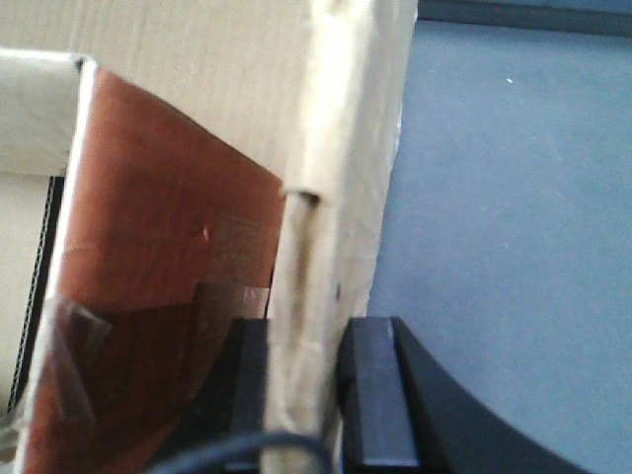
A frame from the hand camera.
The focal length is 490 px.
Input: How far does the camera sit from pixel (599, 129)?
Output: About 0.674 m.
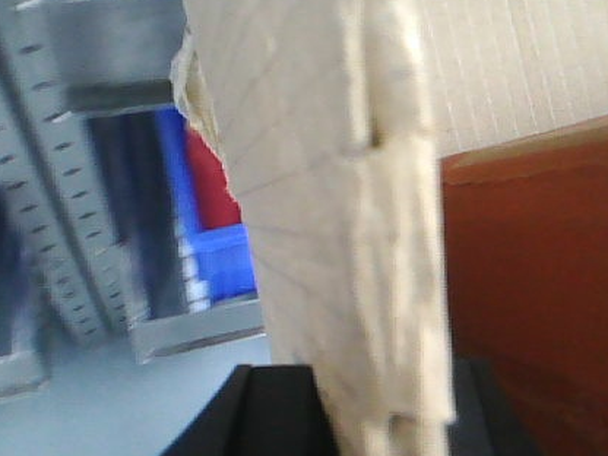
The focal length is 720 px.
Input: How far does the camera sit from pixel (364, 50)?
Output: About 0.072 m.
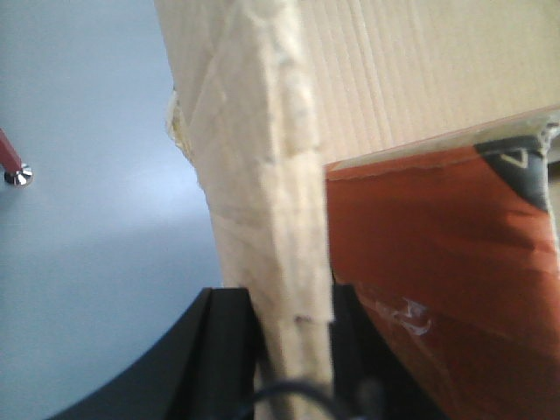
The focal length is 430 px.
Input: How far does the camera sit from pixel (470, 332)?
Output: About 0.155 m.
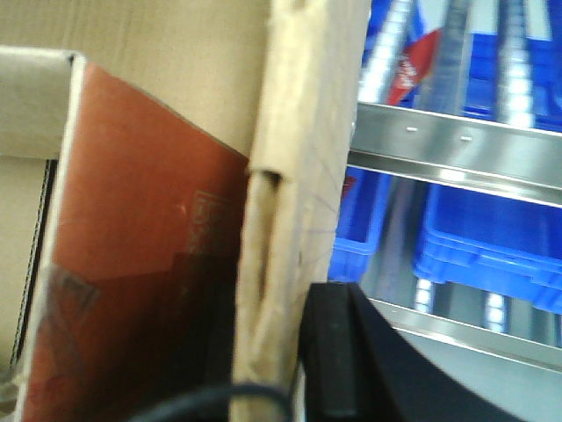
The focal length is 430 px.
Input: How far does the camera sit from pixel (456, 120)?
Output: About 0.427 m.
